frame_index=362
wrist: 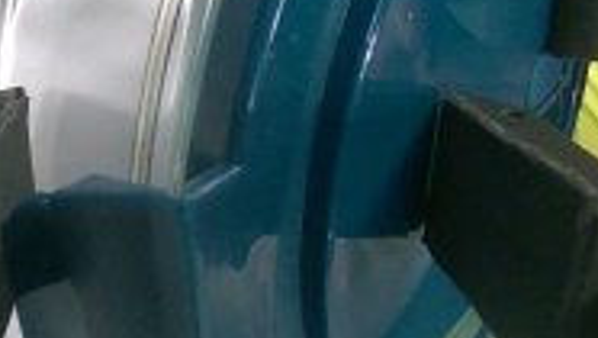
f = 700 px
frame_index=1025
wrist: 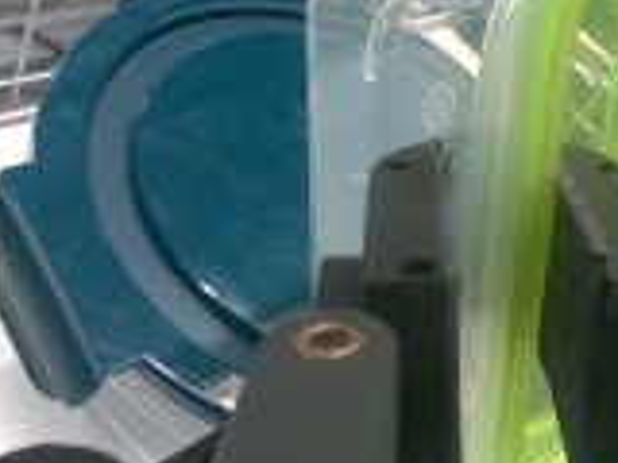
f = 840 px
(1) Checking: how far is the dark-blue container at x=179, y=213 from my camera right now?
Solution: About 19.1cm
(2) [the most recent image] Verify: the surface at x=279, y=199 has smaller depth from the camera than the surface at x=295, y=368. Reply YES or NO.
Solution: NO
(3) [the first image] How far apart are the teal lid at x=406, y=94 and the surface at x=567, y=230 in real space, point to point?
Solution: About 3.0cm
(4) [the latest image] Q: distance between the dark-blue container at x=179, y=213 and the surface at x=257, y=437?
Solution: About 12.9cm
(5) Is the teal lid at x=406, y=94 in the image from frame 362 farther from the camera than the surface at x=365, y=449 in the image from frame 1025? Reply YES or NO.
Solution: YES
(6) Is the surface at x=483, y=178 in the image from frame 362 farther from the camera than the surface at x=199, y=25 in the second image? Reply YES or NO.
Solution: NO
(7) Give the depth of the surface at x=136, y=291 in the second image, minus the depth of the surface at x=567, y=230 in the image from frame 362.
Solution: 9.5cm
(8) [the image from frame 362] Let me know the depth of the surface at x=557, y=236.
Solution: About 8.5cm
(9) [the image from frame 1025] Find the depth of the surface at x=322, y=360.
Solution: About 7.4cm
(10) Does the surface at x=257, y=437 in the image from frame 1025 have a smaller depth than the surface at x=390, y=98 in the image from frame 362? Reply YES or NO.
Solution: YES
